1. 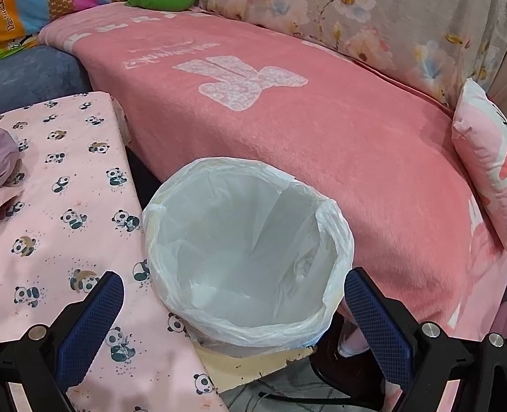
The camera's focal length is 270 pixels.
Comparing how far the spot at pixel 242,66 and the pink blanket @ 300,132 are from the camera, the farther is the spot at pixel 242,66.
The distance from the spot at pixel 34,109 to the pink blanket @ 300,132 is 54.0 cm.
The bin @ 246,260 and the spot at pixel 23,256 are 37.2 cm apart.
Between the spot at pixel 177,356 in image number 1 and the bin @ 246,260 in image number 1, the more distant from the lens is the bin @ 246,260 in image number 1.
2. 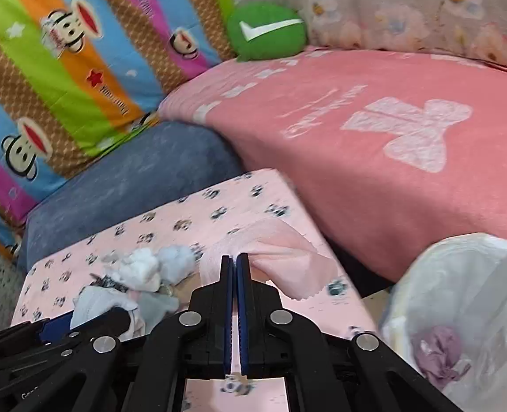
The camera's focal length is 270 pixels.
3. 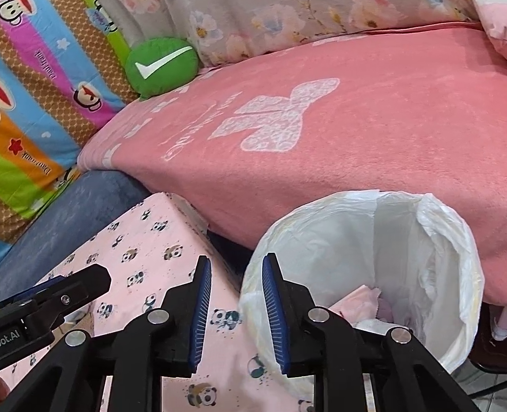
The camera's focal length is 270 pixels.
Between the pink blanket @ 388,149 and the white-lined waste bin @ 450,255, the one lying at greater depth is the pink blanket.
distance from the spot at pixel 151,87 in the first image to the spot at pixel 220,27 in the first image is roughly 53.7 cm
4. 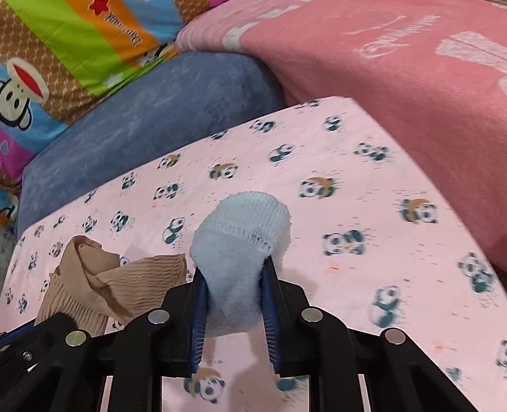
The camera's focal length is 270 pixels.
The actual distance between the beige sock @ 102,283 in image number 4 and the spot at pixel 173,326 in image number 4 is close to 7.6 cm.
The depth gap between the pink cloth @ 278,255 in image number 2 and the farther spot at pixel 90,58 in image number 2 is 59.0 cm.
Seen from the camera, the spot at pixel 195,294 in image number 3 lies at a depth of 9.6 cm.
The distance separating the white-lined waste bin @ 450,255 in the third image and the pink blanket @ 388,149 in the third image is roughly 16.0 cm.
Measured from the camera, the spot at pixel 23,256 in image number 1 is 23.2 cm away.
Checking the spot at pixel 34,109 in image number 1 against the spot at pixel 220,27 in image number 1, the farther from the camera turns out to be the spot at pixel 220,27 in image number 1.
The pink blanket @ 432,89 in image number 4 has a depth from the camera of 25.9 cm.
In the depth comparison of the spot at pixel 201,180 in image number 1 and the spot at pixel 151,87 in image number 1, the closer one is the spot at pixel 201,180 in image number 1.
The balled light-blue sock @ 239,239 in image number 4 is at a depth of 11.3 cm.
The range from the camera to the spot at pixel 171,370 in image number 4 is 6.3 cm.
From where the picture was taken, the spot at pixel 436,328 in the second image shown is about 35.1 cm away.
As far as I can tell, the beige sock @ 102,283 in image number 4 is 12.6 cm from the camera.
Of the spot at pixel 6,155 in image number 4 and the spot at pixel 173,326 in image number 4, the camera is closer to the spot at pixel 173,326 in image number 4.
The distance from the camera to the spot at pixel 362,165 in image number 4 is 26.3 cm.
